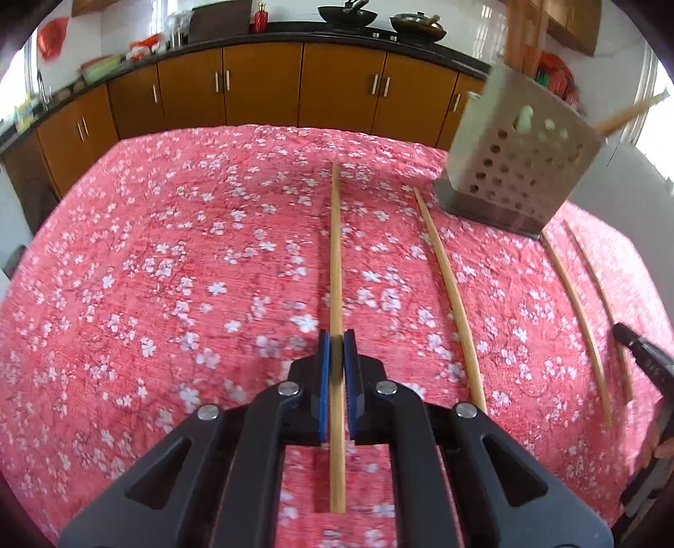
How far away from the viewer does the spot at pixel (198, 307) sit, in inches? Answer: About 5.2 in.
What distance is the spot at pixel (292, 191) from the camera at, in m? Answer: About 0.204 m.
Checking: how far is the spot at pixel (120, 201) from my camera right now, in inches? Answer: About 7.0 in.
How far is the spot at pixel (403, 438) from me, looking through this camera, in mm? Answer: About 56 mm.
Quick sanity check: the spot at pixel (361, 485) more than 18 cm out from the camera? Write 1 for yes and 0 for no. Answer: 0
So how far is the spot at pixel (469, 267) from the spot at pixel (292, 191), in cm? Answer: About 15.3 cm.
